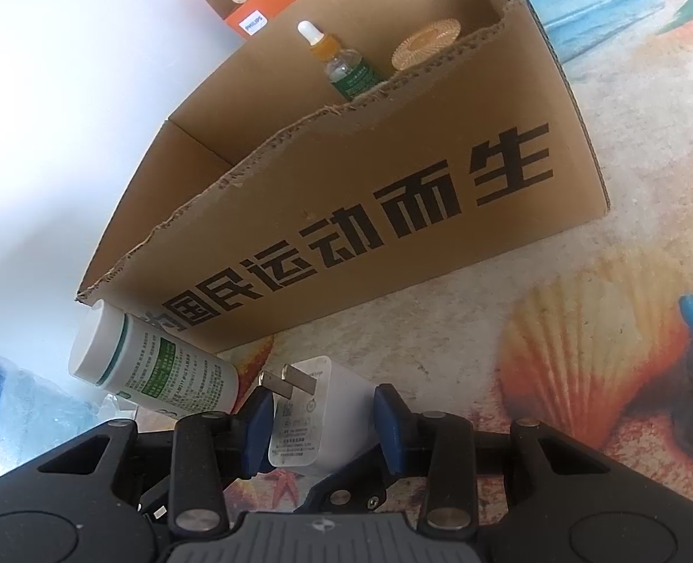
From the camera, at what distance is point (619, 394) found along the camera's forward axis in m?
0.133

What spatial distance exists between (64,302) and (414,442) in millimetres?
937

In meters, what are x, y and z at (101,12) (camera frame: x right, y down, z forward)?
(-0.721, -0.822, 0.954)

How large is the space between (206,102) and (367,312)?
0.882 feet

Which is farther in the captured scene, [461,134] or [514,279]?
[514,279]

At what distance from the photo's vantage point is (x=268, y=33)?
31.1cm

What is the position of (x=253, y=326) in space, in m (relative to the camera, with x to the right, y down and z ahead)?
(-0.060, 0.029, 0.273)

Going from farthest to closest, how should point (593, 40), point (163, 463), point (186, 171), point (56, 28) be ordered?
point (56, 28) > point (186, 171) > point (593, 40) > point (163, 463)

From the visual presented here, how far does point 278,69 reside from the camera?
338mm

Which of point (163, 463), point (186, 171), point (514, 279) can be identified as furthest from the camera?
point (186, 171)

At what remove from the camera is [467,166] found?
0.151 meters

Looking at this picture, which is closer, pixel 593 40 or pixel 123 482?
pixel 123 482

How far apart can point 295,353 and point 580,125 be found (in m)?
0.199

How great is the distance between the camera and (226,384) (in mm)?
270

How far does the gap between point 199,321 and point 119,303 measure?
0.185ft

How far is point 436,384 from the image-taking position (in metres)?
0.189

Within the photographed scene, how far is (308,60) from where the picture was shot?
13.01 inches

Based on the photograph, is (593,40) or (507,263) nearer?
(507,263)

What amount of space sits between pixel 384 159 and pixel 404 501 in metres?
0.127

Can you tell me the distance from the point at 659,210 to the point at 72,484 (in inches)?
8.61

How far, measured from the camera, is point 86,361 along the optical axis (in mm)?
210

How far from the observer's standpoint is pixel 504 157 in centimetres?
14.6

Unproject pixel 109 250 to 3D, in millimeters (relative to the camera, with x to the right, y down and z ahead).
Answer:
(-181, -25, 294)
